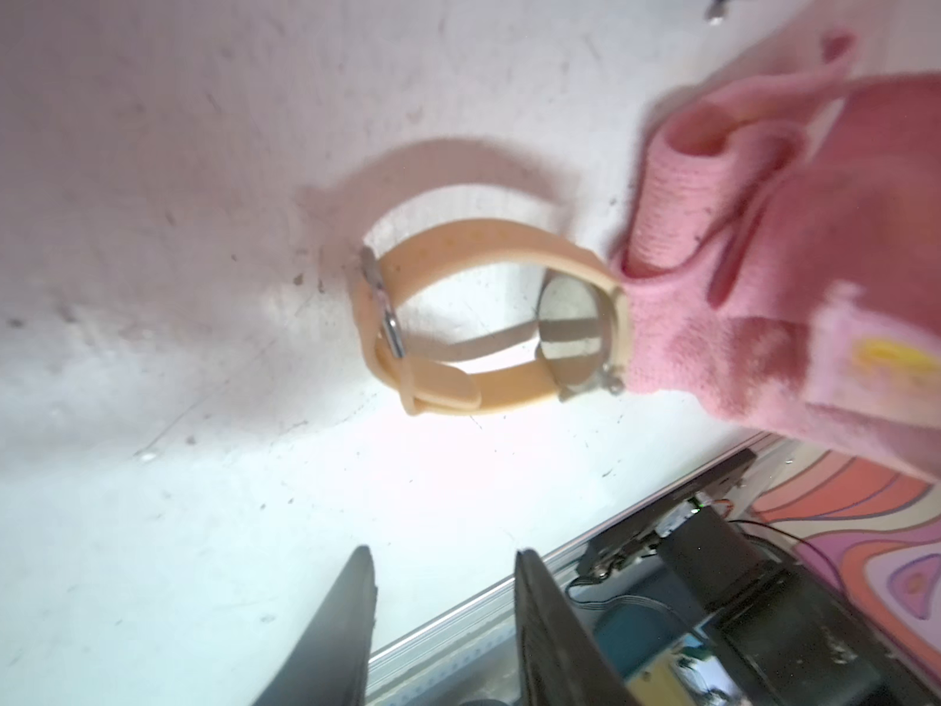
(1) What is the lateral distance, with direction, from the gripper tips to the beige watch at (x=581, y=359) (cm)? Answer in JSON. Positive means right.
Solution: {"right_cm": 3.8}
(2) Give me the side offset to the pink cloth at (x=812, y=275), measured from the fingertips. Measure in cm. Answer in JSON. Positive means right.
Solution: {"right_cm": 9.6}
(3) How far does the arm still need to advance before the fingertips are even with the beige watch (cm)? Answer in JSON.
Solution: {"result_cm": 3.1}
